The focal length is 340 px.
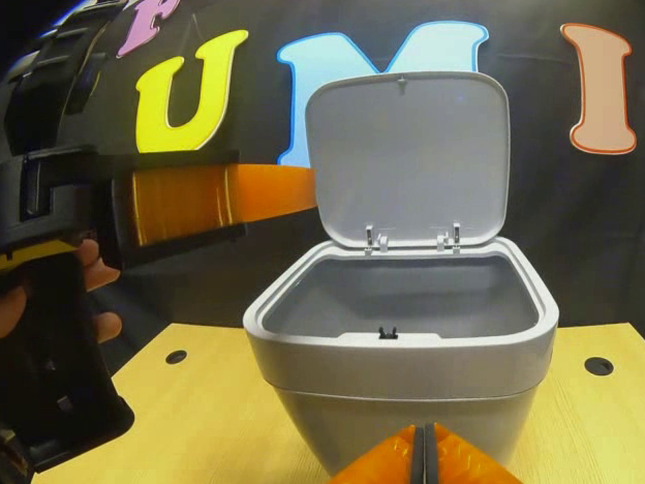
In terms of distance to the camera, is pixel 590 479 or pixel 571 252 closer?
pixel 590 479

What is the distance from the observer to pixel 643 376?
341 millimetres

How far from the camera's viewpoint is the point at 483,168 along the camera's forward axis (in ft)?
0.907

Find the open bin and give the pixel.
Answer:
(399, 341)

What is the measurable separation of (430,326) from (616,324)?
516mm

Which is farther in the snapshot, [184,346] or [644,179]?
[184,346]

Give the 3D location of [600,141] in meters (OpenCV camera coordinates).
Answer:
(0.425, -0.225, 0.405)

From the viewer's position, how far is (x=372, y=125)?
0.948 ft

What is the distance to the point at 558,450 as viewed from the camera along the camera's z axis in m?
0.275

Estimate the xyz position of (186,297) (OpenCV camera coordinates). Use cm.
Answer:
(-34.6, 13.3, 79.7)

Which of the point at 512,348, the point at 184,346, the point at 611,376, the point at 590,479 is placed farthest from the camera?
the point at 184,346

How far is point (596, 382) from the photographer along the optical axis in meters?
0.374

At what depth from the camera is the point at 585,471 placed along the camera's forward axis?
22.3 cm

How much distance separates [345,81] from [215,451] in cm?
54.9

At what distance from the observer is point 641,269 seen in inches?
17.91

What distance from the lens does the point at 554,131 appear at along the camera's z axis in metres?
0.427

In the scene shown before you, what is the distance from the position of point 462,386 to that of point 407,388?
0.031 m

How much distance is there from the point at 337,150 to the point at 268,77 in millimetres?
353
